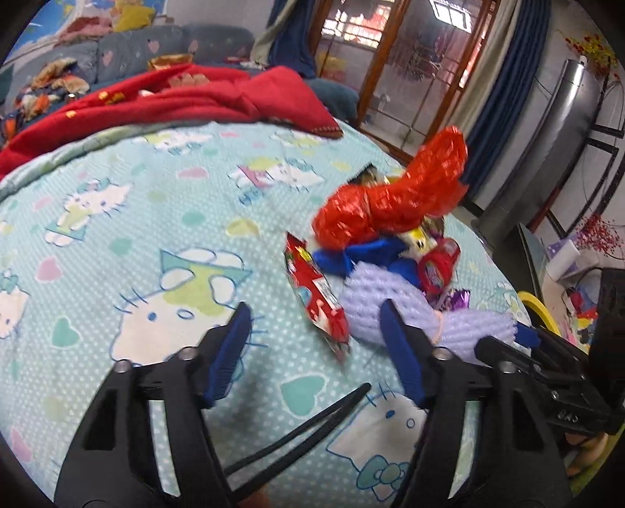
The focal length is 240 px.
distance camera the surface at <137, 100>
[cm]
31.9

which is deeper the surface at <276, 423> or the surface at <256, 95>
surface at <256, 95>

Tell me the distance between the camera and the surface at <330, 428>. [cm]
11.3

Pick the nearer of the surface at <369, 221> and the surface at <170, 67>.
surface at <369, 221>

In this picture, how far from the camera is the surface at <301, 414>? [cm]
11.8

